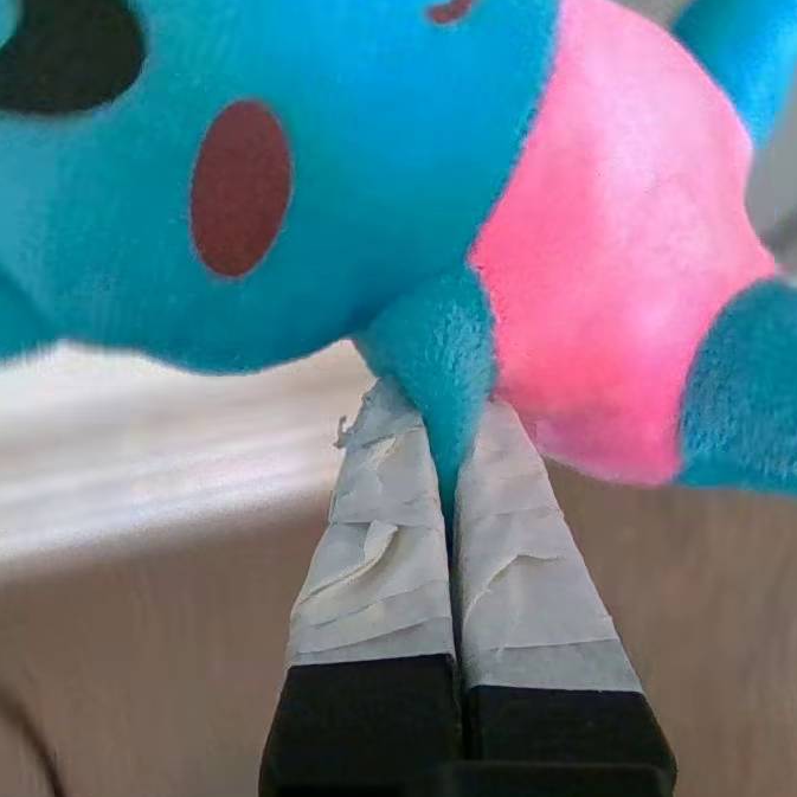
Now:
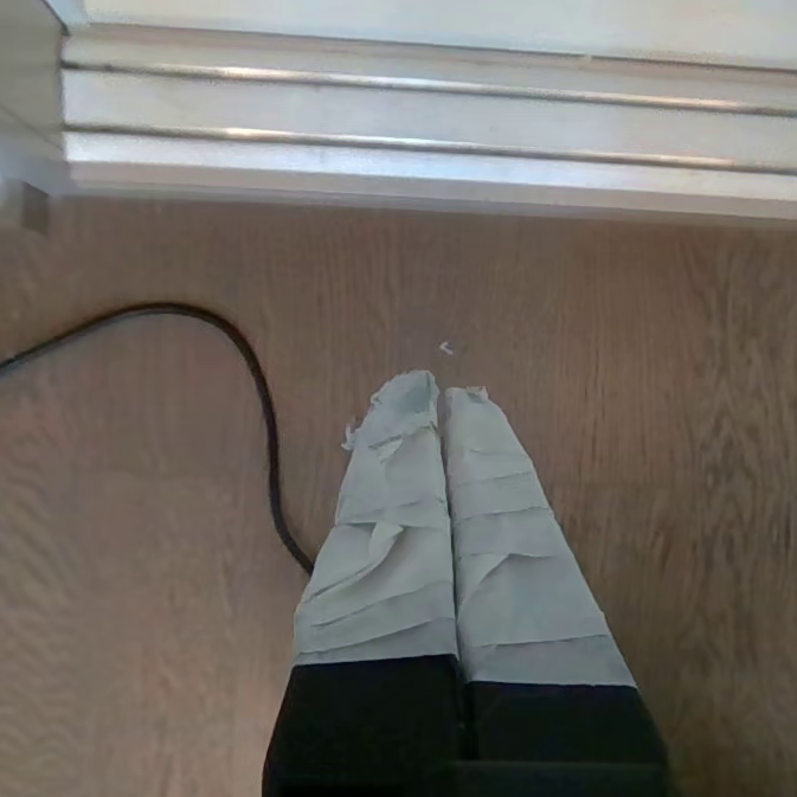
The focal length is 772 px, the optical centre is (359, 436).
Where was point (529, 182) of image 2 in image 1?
[236, 503]
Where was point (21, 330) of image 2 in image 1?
out of view
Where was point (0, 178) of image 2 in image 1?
out of view
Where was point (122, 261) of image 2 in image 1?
out of view
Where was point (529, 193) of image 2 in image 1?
[241, 511]
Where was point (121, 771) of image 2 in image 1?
out of view
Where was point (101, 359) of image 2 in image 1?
out of view
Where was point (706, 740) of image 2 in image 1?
out of view
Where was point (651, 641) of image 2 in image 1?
out of view
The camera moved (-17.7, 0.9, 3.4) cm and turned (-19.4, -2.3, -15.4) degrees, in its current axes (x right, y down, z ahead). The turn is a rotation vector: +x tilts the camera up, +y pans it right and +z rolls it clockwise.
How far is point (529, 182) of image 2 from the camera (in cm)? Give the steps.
Match in image 1: (236, 503)
Lens distortion: small
With the camera's turn undone = (236, 503) rotated by (19.4, 2.3, 15.4) degrees = (286, 208)
Shift in x = 286 - 529 = -243 px
Pixels from centre = 286 - 359 = -73 px
Depth = (focal length * move right - pixels from centre * move ahead) / shift = (772 * (-17.7) - (-73) * 3.4) / (-243) = (-13664.4 - (-248.2)) / (-243) = -13416.2 / (-243) = 55.2 cm
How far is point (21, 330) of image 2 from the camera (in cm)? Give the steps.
Match in image 1: out of view, so can't triangulate
Estimated depth ~ 59.9 cm
